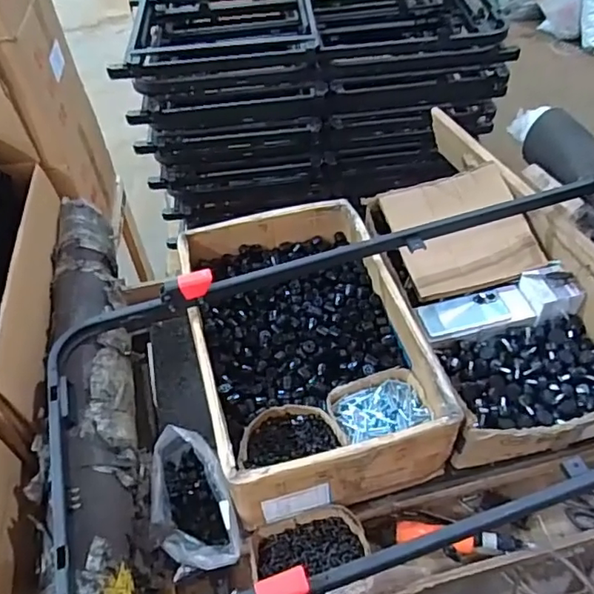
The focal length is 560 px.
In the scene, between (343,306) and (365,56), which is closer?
(343,306)

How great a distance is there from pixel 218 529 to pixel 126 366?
0.298 meters

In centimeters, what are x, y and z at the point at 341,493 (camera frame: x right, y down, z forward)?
(6.8, 29.8, 85.4)

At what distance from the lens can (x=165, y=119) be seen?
1605 millimetres

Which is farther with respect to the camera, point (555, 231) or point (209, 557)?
point (555, 231)

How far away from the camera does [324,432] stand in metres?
0.917

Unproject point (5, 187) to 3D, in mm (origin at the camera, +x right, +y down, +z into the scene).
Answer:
(-545, -206, 1054)

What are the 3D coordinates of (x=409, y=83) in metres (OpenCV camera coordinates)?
(0.334, -0.632, 1.668)

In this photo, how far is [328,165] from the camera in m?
1.850

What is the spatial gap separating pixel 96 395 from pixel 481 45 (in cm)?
142.8

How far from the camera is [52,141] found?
1.112 metres

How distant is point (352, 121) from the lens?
1734mm

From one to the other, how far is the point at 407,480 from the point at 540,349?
1.118ft

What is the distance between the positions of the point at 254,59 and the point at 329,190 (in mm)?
522

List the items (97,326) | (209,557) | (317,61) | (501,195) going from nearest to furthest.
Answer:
(209,557) < (97,326) < (501,195) < (317,61)

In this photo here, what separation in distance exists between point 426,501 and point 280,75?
3.861ft

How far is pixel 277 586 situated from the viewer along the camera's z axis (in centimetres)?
58.7

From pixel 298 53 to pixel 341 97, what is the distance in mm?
199

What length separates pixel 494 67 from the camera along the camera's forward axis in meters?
1.638

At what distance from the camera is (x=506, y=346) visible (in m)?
1.022

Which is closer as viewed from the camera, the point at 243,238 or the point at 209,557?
the point at 209,557

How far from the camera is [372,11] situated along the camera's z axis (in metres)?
2.137

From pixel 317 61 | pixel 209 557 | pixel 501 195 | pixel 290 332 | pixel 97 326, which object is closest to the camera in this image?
pixel 209 557
